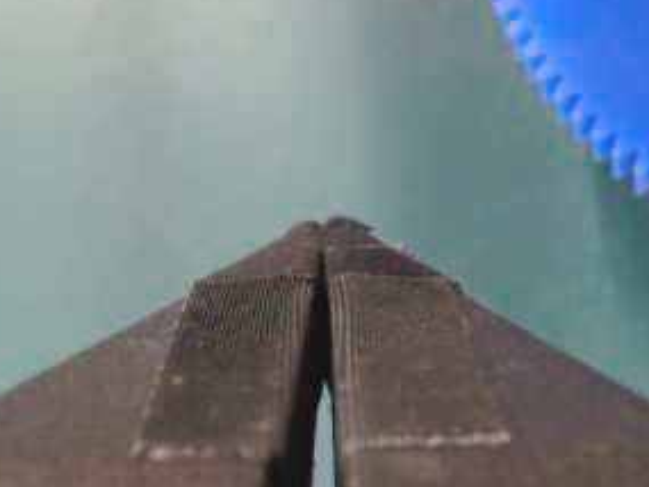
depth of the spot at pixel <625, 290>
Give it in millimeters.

285 millimeters.

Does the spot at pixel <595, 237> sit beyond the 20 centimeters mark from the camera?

Yes.

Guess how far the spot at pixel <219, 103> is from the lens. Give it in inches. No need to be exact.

12 inches.

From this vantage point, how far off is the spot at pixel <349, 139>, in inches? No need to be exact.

12 inches.

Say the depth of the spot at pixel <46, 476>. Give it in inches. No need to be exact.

4 inches.

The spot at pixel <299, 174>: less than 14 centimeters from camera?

No.

